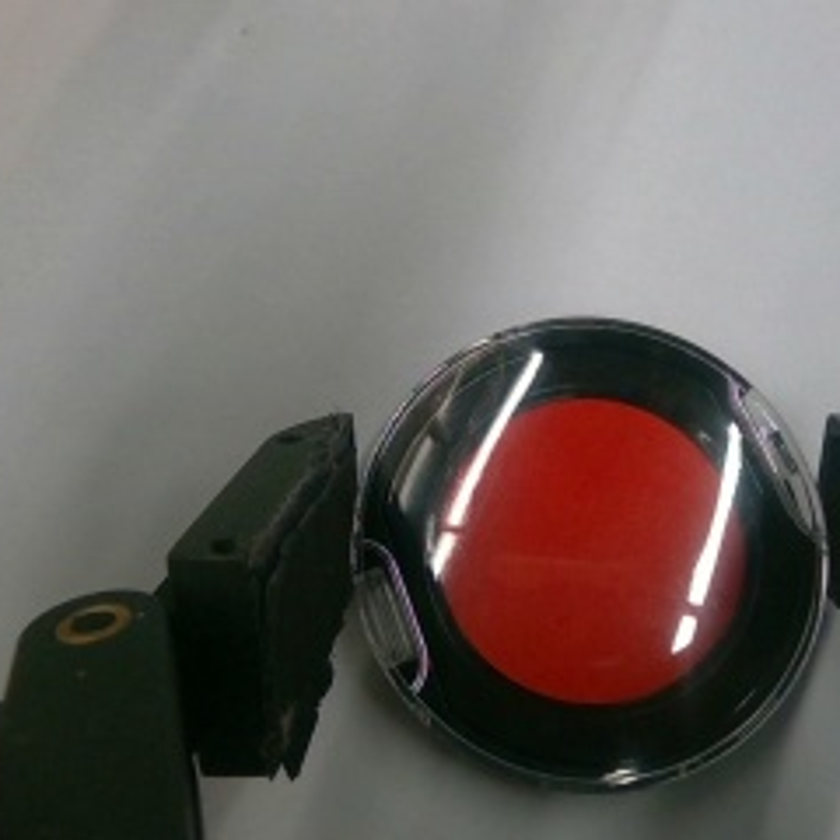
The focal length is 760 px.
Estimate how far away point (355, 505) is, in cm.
9.3
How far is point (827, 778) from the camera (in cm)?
10.2
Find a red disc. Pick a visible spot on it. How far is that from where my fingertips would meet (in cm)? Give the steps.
Where the fingertips would meet: at (586, 470), depth ≈ 11.4 cm
Red disc: at (586, 565), depth ≈ 8.7 cm
Ahead = object depth − fingertip depth = 8.7 − 11.4 = -2.7 cm
Right of the fingertips ≈ -0.2 cm
Down from the fingertips ≈ 0.9 cm
Distance = √(ahead² + right² + down²) = √((-2.7)² + (-0.2)² + 0.9²) = 2.9 cm
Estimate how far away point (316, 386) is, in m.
0.119
